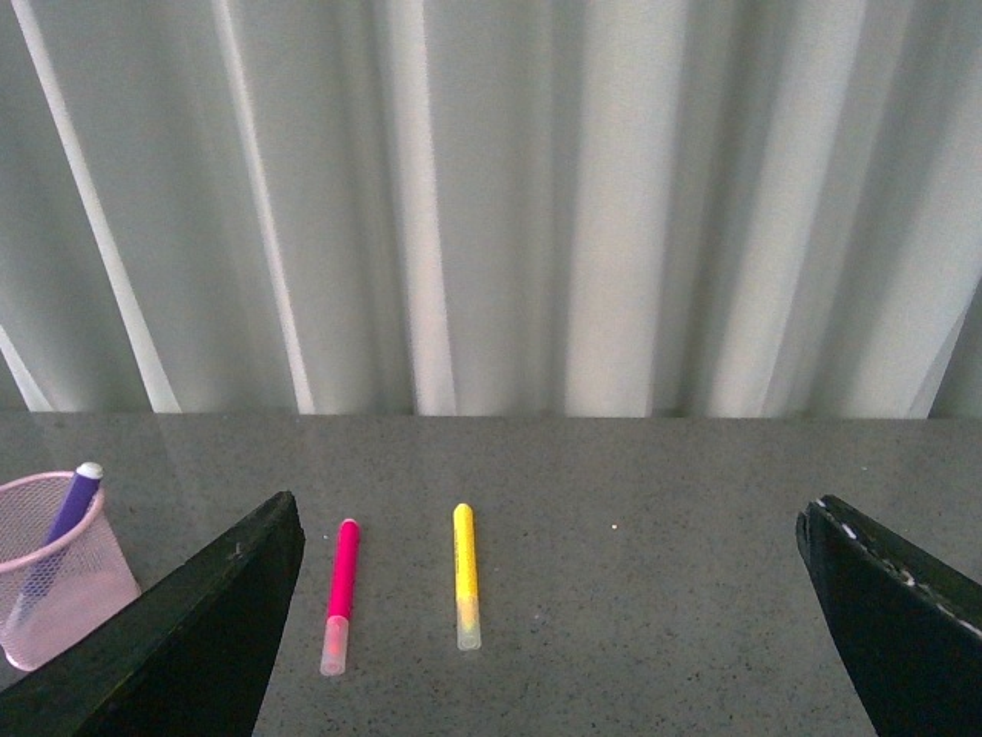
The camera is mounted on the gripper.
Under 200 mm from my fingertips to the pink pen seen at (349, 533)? no
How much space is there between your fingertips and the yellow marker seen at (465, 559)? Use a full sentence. The gap between the jaw tips and the yellow marker seen at (465, 559) is about 380 mm.
